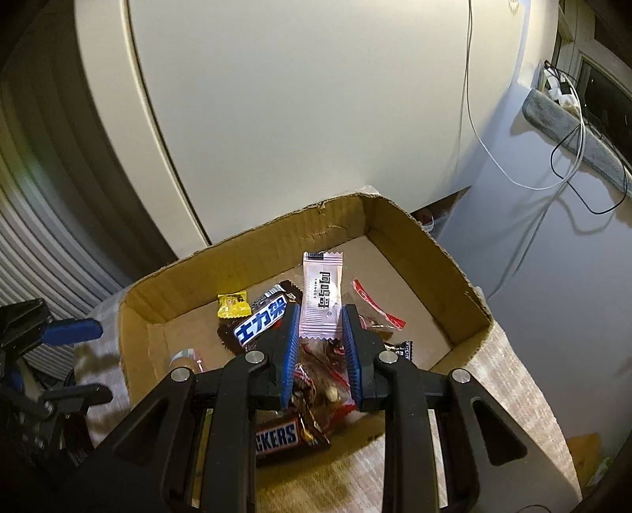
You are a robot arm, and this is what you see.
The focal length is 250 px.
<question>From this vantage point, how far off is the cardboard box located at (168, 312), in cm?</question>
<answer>19.5 cm.</answer>
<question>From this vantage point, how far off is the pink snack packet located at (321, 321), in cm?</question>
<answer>13.1 cm.</answer>
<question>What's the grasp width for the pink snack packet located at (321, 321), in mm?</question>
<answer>22 mm.</answer>
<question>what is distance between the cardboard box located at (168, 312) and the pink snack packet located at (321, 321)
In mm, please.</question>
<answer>158 mm.</answer>
